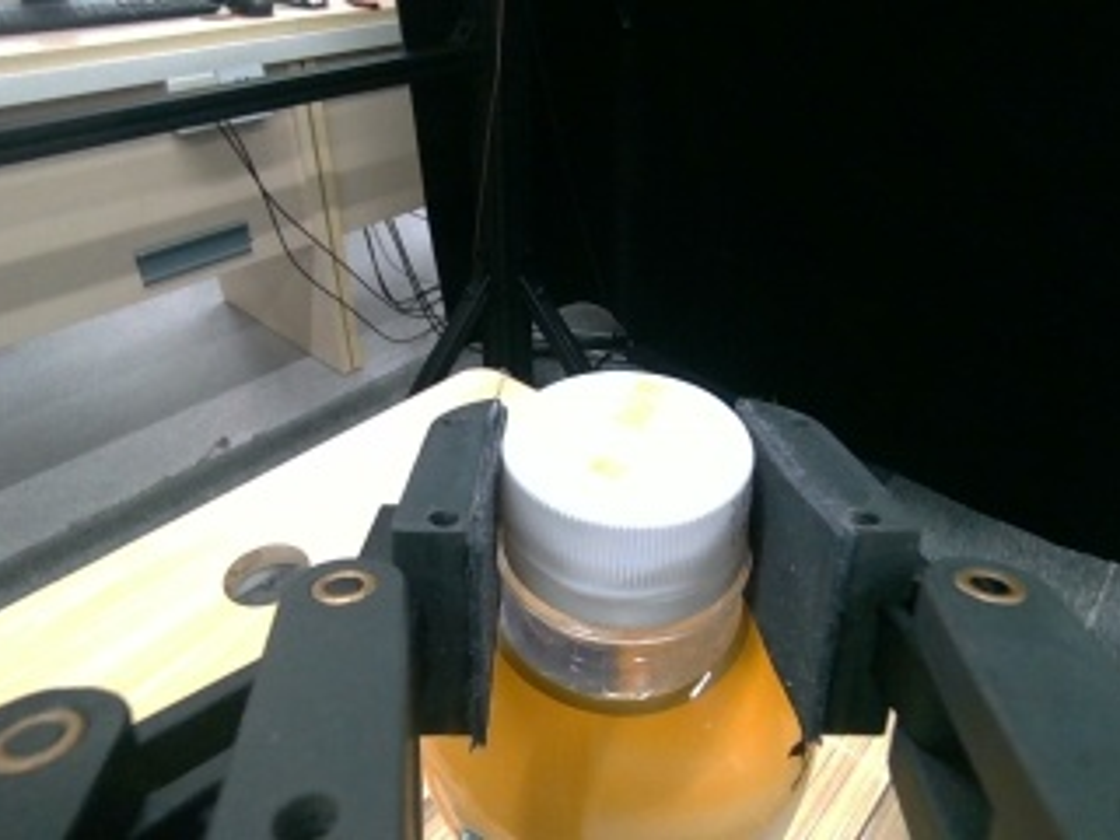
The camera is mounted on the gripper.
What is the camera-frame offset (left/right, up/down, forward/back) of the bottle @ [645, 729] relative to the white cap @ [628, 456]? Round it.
0 centimetres to the right, 3 centimetres down, 0 centimetres back
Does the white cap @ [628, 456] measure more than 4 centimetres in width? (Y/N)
N
